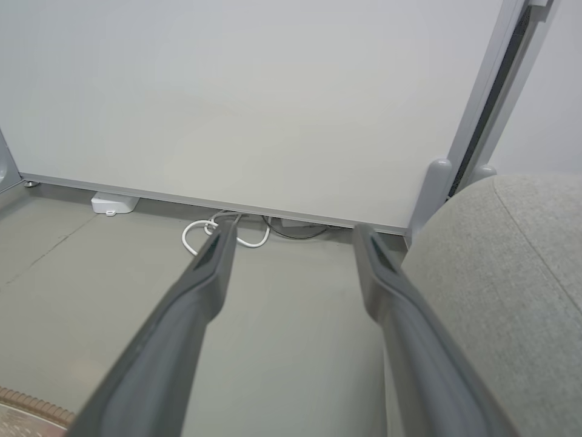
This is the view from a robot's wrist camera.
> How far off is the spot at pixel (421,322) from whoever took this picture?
Close to 0.07 meters.
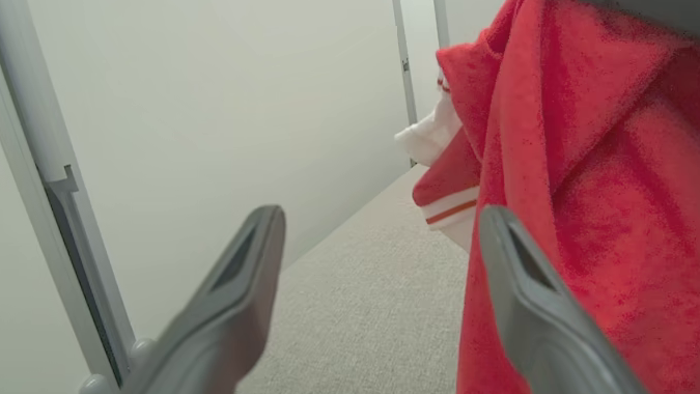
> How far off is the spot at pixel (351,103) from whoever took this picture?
Close to 1.24 meters.
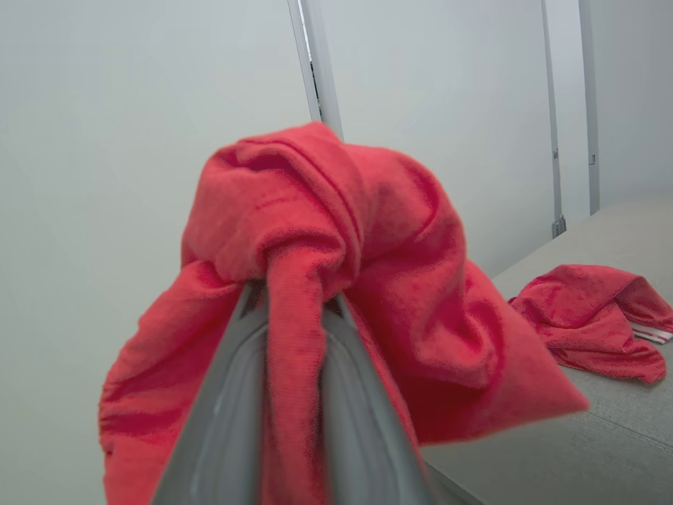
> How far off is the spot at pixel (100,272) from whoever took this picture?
Close to 0.51 meters.
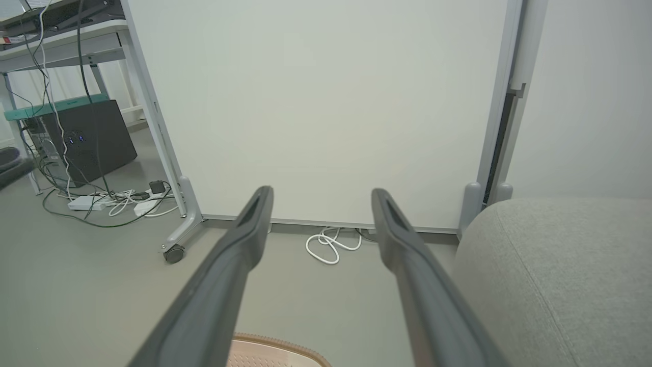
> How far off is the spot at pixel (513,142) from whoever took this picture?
Close to 0.62 meters.
